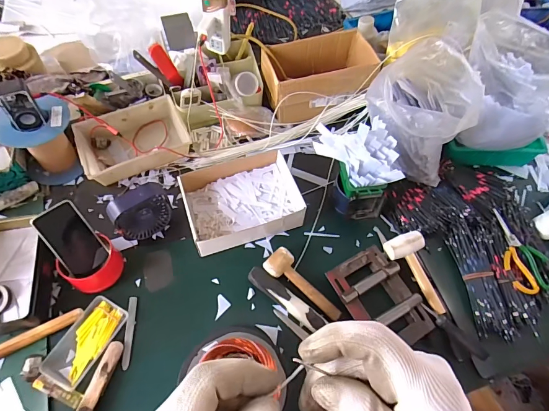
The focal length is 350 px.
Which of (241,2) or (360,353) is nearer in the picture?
(360,353)

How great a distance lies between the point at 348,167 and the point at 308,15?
74.2cm

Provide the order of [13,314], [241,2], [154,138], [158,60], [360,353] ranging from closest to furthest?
[360,353], [13,314], [158,60], [154,138], [241,2]

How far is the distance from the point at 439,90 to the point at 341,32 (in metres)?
0.328

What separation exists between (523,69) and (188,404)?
84.4cm

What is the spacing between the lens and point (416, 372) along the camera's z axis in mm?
184

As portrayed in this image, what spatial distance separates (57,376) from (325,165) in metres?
0.714

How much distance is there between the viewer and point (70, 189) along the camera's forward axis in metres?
0.830

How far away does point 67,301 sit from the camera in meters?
0.708

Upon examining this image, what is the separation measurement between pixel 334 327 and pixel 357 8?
1289mm

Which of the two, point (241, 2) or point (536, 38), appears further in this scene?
point (241, 2)

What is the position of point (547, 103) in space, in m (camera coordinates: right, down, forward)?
(0.546, -0.205, 0.699)

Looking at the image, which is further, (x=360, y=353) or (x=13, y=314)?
(x=13, y=314)

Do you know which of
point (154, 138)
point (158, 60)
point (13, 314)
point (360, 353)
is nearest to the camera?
point (360, 353)

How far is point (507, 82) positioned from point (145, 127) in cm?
83.9

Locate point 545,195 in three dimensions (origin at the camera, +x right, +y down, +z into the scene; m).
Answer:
(0.697, -0.026, 0.898)

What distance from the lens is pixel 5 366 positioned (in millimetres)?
633

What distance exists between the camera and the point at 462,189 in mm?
846

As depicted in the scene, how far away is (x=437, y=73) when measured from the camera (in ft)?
2.508

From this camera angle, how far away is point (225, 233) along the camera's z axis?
76.4 cm

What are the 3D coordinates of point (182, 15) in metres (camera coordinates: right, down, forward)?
(-0.249, -0.514, 0.947)

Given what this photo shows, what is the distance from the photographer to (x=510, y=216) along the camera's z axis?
0.819m

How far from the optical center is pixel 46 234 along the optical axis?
0.666 metres
